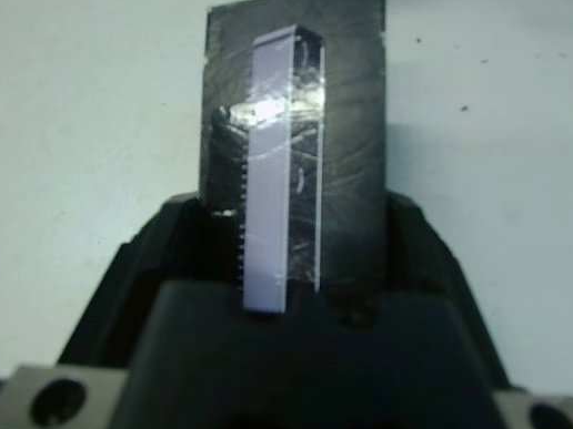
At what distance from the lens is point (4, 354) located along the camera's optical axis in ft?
0.377

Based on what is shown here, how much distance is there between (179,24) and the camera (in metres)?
0.170

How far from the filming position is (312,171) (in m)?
0.089

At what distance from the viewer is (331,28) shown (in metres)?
0.097

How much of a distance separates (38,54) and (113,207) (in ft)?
0.343

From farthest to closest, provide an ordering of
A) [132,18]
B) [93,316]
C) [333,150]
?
1. [132,18]
2. [333,150]
3. [93,316]

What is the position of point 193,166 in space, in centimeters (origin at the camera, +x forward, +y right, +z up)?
(13.8, -3.9, 2.0)

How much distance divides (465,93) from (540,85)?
0.032m

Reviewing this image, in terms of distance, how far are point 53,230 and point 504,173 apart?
18.0 cm

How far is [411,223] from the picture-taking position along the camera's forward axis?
0.089 m

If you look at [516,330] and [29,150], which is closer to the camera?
[516,330]

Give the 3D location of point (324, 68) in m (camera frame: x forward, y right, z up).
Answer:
(0.095, 0.011, 0.042)

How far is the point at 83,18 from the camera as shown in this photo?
0.177 meters

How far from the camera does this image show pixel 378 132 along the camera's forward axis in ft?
0.287

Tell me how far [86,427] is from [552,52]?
207mm

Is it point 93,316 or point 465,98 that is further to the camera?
point 465,98

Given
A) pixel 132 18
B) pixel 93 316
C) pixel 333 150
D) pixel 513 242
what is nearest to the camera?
pixel 93 316

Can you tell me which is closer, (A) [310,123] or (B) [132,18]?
(A) [310,123]

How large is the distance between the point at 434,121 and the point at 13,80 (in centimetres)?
20.2

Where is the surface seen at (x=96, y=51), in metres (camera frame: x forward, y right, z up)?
(0.167, -0.096, 0.082)

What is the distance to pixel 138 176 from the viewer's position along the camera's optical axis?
13.8 centimetres

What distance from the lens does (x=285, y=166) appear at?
0.091 m

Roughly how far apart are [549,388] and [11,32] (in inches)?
11.41
